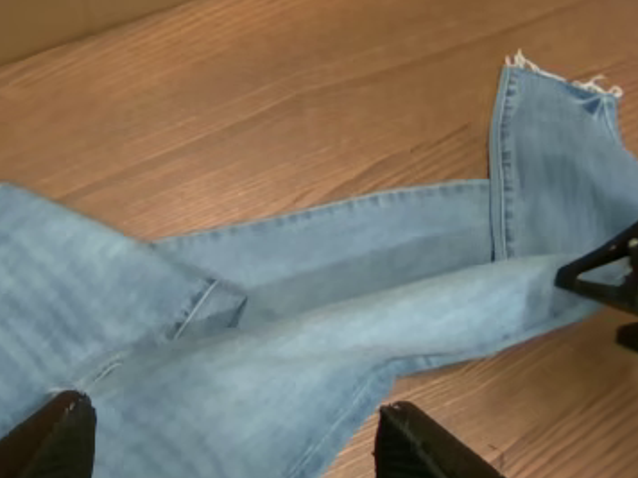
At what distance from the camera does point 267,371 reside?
513 millimetres

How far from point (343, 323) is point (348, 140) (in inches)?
7.89

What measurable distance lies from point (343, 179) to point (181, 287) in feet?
0.643

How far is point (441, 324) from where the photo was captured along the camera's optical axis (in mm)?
497

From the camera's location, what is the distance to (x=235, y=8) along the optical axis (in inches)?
24.79

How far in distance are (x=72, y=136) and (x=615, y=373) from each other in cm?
56.2

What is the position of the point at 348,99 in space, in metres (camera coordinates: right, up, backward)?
(0.029, 0.148, -0.620)

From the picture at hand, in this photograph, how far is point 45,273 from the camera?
485 mm

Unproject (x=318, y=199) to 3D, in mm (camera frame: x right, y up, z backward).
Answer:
(-3, 39, -577)

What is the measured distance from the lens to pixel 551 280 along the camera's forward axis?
50.3 centimetres

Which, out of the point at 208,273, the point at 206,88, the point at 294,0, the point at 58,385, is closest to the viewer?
the point at 58,385

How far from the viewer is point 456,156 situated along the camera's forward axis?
62.1cm

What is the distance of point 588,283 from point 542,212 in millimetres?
211

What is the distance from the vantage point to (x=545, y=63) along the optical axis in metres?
0.680

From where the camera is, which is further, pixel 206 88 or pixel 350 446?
pixel 206 88

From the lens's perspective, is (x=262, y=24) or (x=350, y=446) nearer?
(x=350, y=446)

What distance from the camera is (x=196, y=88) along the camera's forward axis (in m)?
0.590

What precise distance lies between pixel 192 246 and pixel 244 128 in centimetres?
13.7

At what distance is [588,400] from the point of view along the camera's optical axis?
567 mm

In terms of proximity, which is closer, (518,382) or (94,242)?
(94,242)

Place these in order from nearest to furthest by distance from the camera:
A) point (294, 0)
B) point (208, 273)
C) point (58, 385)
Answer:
1. point (58, 385)
2. point (208, 273)
3. point (294, 0)

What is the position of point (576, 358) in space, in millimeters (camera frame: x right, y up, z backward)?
(235, -110, -577)

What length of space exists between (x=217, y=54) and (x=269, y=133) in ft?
0.353
